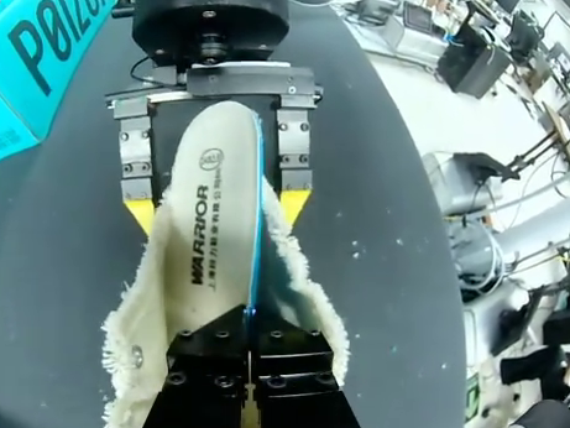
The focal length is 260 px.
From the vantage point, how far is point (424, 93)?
1.445 m

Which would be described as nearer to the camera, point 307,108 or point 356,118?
point 307,108

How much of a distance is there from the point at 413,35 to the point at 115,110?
1866 mm

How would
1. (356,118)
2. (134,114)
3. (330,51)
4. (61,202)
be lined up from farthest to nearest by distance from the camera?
(330,51)
(356,118)
(61,202)
(134,114)

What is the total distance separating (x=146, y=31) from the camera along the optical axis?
0.248ft

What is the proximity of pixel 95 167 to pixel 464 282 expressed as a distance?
1101 mm

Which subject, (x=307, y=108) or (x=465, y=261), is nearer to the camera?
(x=307, y=108)

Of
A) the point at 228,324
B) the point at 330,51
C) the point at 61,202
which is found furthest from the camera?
the point at 330,51

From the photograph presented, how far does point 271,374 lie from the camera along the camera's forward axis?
0.235 feet

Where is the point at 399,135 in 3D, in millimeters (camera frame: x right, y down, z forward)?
(127, -84, 256)

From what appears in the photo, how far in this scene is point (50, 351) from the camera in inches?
5.02

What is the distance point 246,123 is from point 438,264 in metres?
0.203

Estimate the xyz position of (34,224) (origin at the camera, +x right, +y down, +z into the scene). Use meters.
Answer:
(-0.234, 0.010, 0.160)

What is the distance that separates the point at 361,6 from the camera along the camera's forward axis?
5.000 ft

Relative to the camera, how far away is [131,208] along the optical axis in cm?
14.0

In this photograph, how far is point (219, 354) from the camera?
2.80 inches

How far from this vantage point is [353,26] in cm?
148.7

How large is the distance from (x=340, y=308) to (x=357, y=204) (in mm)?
86

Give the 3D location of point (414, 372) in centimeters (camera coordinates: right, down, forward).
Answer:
(11.5, 13.2, 17.1)

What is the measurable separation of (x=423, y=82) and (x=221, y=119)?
1.929m

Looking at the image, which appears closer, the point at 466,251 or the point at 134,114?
the point at 134,114

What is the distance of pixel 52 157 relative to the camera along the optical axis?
0.609ft

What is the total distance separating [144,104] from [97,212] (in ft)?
0.362
